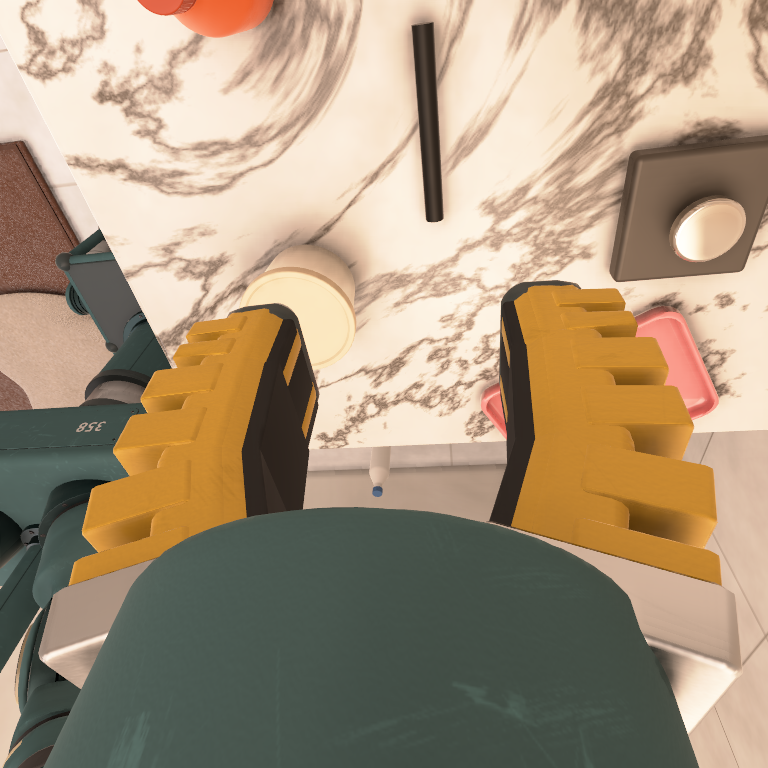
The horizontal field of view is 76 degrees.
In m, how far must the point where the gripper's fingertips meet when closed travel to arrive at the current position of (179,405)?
0.050

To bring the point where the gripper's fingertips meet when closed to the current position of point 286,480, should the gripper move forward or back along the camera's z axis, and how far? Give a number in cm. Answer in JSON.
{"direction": "back", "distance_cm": 2.1}

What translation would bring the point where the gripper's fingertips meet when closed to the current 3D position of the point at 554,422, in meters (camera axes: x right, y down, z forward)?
(0.023, 0.009, -0.042)

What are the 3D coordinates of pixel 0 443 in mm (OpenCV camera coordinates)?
(-473, 73, 600)

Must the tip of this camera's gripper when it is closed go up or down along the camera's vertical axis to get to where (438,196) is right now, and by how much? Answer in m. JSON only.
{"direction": "up", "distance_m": 0.155}

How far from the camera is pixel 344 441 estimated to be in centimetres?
63.3

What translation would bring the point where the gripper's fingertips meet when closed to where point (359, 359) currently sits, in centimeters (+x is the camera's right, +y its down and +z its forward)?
(-3.2, -2.4, 42.8)

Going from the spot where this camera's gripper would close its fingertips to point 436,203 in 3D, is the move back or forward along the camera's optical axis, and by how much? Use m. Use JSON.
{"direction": "forward", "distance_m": 0.296}

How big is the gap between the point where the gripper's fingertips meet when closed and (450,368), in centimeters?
43.3

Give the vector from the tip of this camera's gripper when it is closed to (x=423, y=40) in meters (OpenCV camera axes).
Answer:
(0.024, -0.238, 0.224)

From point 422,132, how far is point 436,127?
11mm

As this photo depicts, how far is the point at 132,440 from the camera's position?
85 mm

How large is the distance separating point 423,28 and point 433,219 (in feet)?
0.443

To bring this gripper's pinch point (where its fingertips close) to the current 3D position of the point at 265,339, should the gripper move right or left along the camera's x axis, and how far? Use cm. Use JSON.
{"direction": "left", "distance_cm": 3.0}

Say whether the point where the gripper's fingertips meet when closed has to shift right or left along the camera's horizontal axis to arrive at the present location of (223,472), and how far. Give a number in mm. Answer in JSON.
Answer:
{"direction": "left", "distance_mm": 30}

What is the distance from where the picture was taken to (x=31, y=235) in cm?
139.0

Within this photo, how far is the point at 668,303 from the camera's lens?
1.565 ft

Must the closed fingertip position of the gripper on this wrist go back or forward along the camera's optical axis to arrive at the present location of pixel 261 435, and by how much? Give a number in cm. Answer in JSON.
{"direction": "back", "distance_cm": 3.2}

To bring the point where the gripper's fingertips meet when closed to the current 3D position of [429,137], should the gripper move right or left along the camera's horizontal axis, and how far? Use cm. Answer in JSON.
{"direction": "right", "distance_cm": 3.2}

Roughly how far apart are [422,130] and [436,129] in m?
0.011
